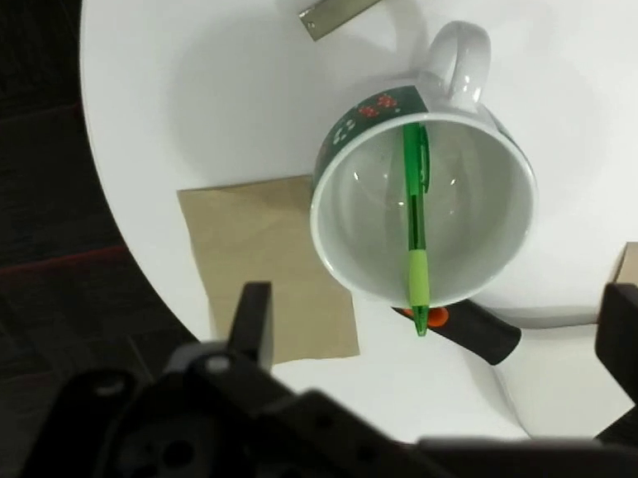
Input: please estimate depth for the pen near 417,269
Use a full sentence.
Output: The z-distance from the camera to the pen near 417,269 is 32.5 centimeters.
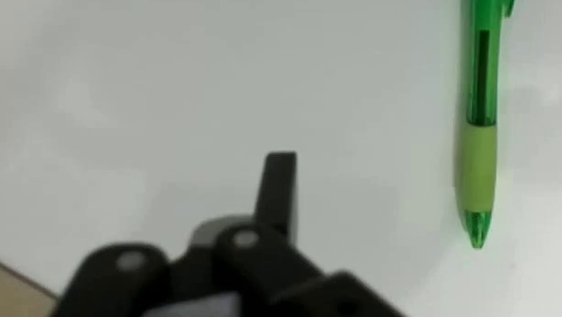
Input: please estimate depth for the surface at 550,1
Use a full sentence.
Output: The z-distance from the camera to the surface at 550,1 is 20.9 centimeters.
